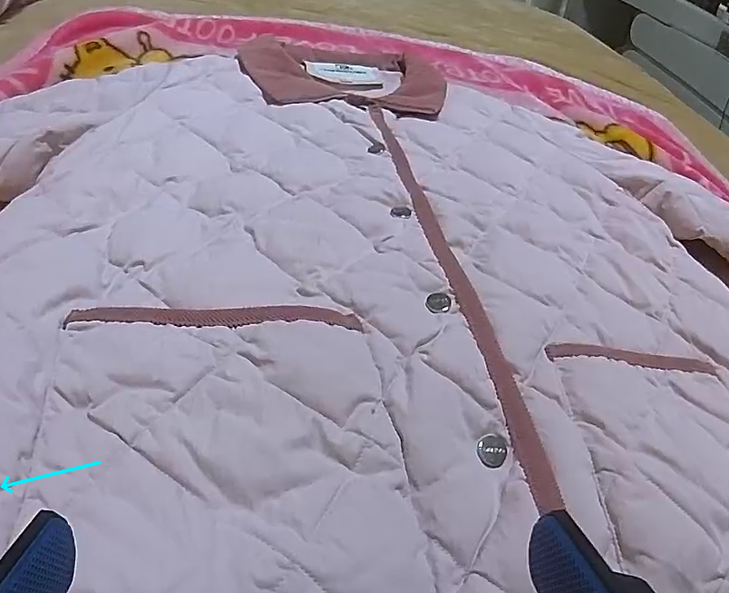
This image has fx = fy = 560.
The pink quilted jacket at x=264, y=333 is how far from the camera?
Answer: 9.9 in
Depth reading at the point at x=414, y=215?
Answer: 15.5 in
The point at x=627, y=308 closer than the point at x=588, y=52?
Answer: Yep
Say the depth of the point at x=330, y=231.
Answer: 13.8 in
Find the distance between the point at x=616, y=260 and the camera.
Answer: 15.8 in
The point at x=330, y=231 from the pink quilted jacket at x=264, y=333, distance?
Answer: 4.6 in
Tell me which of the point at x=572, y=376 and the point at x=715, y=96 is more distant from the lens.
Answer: The point at x=715, y=96
